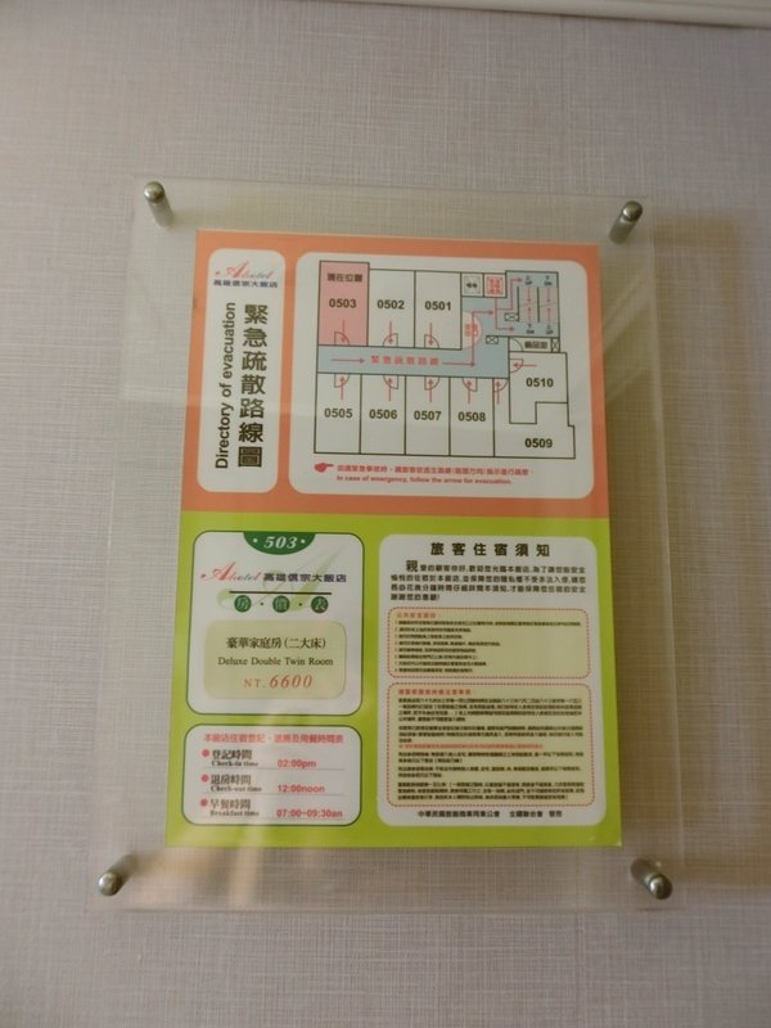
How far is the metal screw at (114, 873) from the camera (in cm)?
34.7
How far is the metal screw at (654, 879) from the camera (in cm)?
36.0
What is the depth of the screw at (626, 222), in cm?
41.4
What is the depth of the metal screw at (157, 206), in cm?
39.9
